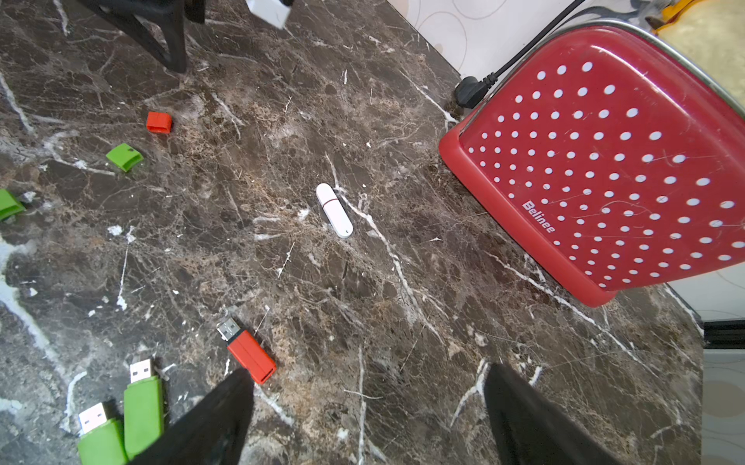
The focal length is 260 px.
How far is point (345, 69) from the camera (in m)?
0.357
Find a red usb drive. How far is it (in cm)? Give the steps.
Pixel: (250, 353)
Endpoints: (223, 322), (270, 377)
Span in pixels = √((270 − 223)² + (377 − 322)²) = 72 px
True span ≈ 5.4 cm
Depth = focal length × true span ÷ span in pixels = 260 × 5.4 ÷ 72 = 19.5 cm
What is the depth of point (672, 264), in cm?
24.3
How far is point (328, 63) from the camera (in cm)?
35.3
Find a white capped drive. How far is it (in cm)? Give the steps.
Pixel: (333, 210)
Endpoints: (319, 184), (348, 237)
Span in pixels = √((348 − 319)² + (237 − 184)²) = 60 px
True span ≈ 6.1 cm
Depth = focal length × true span ÷ span in pixels = 260 × 6.1 ÷ 60 = 26.4 cm
